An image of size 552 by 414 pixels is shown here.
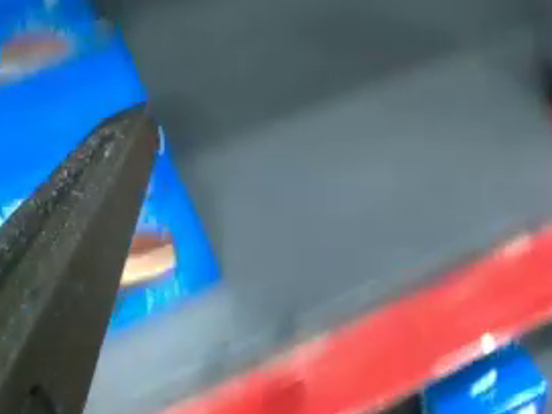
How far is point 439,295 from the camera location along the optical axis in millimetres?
277

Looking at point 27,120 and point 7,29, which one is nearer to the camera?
point 27,120

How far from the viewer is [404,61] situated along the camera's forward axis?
0.377m

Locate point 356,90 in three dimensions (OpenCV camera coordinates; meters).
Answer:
(0.046, -0.066, 0.369)

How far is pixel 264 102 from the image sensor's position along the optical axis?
37.6 cm

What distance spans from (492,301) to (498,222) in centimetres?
3.6

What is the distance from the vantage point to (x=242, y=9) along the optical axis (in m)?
0.440

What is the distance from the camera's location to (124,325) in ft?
0.975

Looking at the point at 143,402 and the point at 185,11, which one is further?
the point at 185,11

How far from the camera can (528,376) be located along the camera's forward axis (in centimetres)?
52.9

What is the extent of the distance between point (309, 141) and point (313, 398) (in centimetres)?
13.5

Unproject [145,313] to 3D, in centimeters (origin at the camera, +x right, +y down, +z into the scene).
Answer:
(-5.4, 4.5, 29.5)

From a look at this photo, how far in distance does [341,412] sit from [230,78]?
0.206 meters

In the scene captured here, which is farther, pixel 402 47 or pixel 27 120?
pixel 402 47

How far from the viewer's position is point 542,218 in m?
0.288

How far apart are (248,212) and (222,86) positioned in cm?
10.1

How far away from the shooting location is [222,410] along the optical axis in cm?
26.5

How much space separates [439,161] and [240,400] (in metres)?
0.147

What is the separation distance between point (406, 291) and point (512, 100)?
0.434ft

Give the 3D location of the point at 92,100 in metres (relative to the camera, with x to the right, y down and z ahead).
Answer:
(-0.068, -0.041, 0.258)

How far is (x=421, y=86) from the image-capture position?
362 mm
